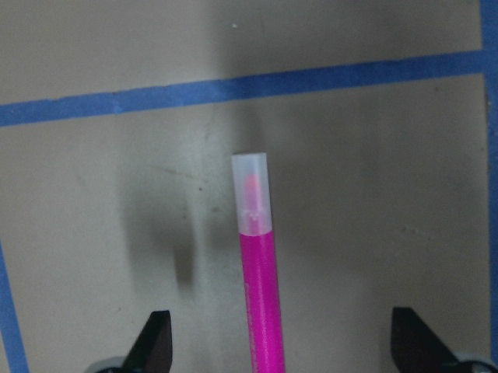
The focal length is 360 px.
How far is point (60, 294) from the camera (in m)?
0.177
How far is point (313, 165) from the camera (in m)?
0.167
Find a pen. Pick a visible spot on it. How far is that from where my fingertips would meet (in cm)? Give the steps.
Where the fingertips would meet: at (279, 317), depth ≈ 16.0 cm
Pen: at (261, 287), depth ≈ 17.1 cm
Forward = object depth - fingertip depth = 17.1 - 16.0 = 1.1 cm
Right of the fingertips ≈ -0.7 cm
Down from the fingertips ≈ -1.0 cm
Distance = sqrt(forward^2 + right^2 + down^2) = sqrt(1.1^2 + (-0.7)^2 + (-1.0)^2) = 1.6 cm
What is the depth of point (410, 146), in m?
0.166
